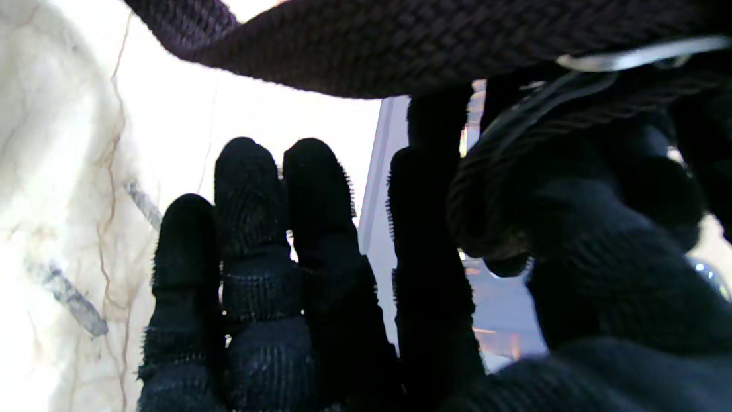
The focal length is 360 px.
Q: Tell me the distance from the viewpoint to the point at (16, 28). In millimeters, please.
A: about 125 millimeters
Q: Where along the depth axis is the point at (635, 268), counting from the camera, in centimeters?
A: about 5.8 centimeters
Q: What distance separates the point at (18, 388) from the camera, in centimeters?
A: about 12.4 centimeters
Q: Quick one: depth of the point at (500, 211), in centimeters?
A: about 8.9 centimeters
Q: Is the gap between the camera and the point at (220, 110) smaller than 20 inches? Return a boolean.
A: true
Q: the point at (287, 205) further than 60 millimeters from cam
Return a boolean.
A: true
